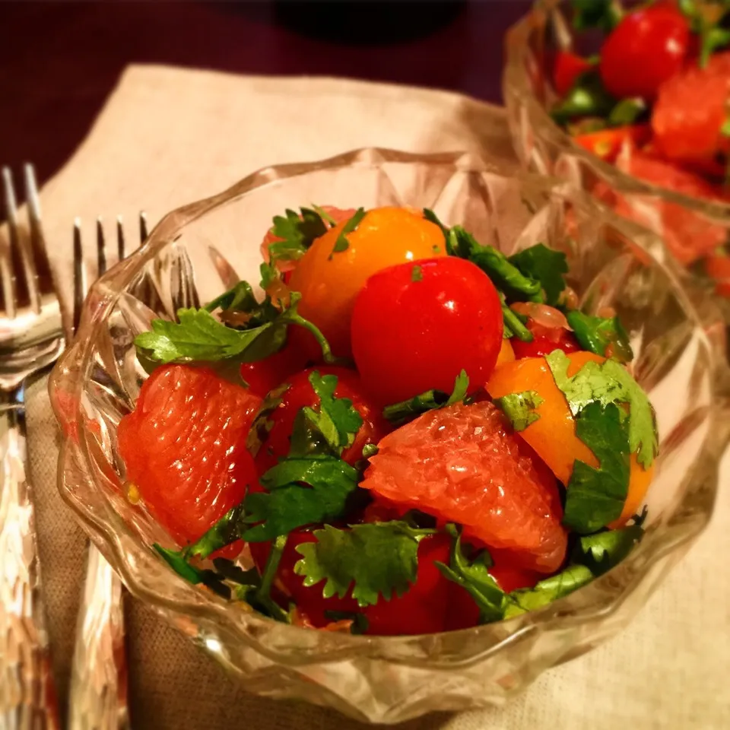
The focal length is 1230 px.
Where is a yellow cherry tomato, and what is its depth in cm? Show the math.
Location: (359, 264)
Edge pixels: (301, 314), (421, 214)
Size in pixels = √((421 − 301)² + (314 − 214)²) = 156 px
Actual size ≈ 3.0 cm
Distance = focal length × actual size ÷ size in pixels = 1230 × 3.0 ÷ 156 = 23.7 cm
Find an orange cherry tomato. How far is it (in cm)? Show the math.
Location: (561, 423)
Edge pixels: (509, 363), (636, 512)
Size in pixels = √((636 − 509)² + (512 − 363)²) = 196 px
Actual size ≈ 3.4 cm
Distance = focal length × actual size ÷ size in pixels = 1230 × 3.4 ÷ 196 = 21.3 cm
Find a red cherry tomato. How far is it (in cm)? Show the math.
Location: (425, 328)
Edge pixels: (357, 363), (496, 293)
Size in pixels = √((496 − 357)² + (363 − 293)²) = 156 px
Actual size ≈ 2.7 cm
Distance = focal length × actual size ÷ size in pixels = 1230 × 2.7 ÷ 156 = 21.3 cm
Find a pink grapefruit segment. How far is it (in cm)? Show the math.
Location: (474, 482)
Edge pixels: (389, 433), (566, 535)
Size in pixels = √((566 − 389)² + (535 − 433)²) = 204 px
Actual size ≈ 3.4 cm
Distance = focal length × actual size ÷ size in pixels = 1230 × 3.4 ÷ 204 = 20.5 cm
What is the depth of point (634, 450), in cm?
21.7
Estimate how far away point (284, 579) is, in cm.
21.0
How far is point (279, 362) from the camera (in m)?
0.239
